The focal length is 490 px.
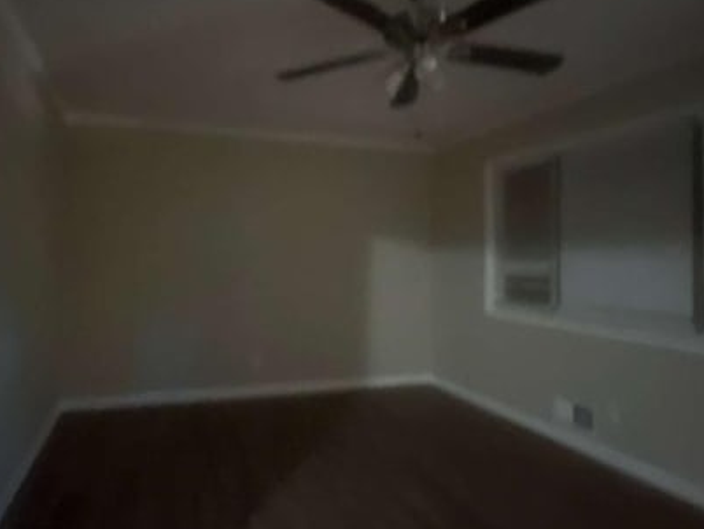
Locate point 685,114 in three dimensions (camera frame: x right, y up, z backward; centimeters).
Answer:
(171, 79, -279)

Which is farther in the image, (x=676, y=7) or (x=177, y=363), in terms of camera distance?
(x=177, y=363)

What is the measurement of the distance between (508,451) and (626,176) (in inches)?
71.1

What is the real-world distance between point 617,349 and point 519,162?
151cm

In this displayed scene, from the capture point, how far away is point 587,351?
129 inches

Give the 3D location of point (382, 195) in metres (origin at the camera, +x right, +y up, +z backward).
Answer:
(0.25, 0.65, -4.63)

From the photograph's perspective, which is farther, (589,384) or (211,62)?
(589,384)

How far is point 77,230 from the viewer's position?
3.56 m

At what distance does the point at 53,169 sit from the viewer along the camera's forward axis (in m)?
3.11

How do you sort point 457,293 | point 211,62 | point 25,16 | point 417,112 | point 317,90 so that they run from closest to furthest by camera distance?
point 25,16, point 211,62, point 317,90, point 417,112, point 457,293

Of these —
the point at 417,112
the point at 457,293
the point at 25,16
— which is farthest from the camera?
the point at 457,293

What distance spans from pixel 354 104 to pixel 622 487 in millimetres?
2754

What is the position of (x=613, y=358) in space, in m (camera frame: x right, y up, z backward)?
(1.48, -0.53, -3.11)

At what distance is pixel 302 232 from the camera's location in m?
4.32

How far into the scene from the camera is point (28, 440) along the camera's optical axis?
264 cm

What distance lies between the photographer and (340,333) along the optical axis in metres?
4.48

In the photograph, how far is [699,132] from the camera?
275 cm

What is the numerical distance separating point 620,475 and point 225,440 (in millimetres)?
2296

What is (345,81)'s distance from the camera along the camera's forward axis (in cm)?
300

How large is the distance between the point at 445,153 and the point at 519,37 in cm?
220

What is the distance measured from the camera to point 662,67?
2861 mm

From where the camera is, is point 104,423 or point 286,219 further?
point 286,219

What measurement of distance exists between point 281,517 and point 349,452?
86 centimetres
